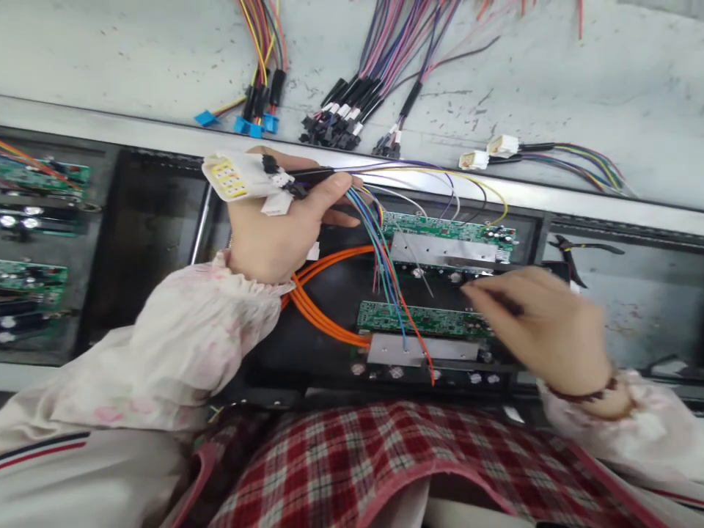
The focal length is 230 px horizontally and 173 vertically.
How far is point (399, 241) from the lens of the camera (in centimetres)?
22.4

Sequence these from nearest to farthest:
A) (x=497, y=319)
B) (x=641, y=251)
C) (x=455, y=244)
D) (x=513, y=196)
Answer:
(x=497, y=319) < (x=455, y=244) < (x=513, y=196) < (x=641, y=251)

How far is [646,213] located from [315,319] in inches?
16.97

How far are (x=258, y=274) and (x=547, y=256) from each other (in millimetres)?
448

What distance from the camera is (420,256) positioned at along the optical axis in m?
0.224

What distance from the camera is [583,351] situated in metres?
0.136

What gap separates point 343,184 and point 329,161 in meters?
0.077

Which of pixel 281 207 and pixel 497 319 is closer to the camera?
pixel 281 207

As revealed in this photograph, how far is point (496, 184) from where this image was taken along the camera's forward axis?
0.269 meters

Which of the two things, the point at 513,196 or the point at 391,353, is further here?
the point at 513,196

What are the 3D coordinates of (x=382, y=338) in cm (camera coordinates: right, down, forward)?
(3.2, 9.8, 22.8)

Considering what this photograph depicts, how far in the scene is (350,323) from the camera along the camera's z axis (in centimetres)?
26.1

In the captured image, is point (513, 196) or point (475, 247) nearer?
point (475, 247)

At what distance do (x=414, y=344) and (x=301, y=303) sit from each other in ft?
0.415

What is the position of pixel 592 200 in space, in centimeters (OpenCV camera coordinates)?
(29.9, -10.4, 25.2)

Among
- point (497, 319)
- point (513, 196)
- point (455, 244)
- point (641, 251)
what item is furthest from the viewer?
point (641, 251)

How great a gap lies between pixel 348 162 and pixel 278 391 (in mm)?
299

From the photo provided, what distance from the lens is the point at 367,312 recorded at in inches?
10.18

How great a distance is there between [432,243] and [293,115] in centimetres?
25.5

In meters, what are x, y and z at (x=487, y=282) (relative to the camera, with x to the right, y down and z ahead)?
(0.113, 0.021, 0.180)

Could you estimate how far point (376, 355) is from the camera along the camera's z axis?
22.9cm

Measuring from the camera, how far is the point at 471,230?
250 millimetres

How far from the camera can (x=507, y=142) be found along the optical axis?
0.242 metres
